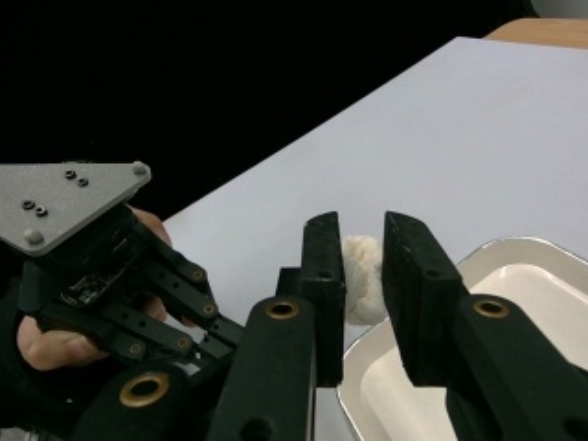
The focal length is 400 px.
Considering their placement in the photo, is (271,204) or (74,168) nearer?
(74,168)

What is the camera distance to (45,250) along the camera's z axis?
0.169 meters

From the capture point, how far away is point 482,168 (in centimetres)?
31.9

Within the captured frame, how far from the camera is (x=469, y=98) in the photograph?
407 millimetres

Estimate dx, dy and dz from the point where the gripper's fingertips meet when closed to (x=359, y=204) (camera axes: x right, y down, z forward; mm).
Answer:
(42, -21, 249)

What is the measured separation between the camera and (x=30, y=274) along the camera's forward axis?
0.213 m

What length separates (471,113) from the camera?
0.384 meters

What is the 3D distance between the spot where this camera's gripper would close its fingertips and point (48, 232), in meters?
0.131

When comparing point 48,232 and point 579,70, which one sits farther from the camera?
point 579,70

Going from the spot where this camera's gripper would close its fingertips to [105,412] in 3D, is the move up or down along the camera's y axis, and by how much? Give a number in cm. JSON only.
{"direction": "down", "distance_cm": 1.9}

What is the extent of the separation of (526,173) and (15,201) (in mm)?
315

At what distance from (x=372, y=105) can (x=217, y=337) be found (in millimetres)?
381

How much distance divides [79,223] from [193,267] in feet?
0.234

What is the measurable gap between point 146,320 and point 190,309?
22 millimetres

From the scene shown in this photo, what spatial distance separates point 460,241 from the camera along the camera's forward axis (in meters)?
0.273

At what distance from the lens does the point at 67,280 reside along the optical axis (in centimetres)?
20.0

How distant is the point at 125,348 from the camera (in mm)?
202

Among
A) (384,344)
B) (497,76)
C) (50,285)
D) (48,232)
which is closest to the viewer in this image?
(48,232)

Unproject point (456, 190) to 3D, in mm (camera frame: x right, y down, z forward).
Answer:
(132, -25, 314)

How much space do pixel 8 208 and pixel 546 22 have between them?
58.8 cm

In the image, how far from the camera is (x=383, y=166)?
38.8cm

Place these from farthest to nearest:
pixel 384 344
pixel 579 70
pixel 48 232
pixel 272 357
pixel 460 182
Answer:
pixel 579 70 → pixel 460 182 → pixel 384 344 → pixel 48 232 → pixel 272 357

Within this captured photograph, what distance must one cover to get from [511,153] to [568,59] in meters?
0.152

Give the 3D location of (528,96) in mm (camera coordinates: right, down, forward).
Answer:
(221, -117, 359)

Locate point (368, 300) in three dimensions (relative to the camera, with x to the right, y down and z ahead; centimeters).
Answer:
(1.8, 1.9, 9.2)

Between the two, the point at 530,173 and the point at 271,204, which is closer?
the point at 530,173

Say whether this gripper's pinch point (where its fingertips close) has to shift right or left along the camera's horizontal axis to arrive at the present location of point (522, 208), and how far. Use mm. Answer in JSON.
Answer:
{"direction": "right", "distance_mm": 143}
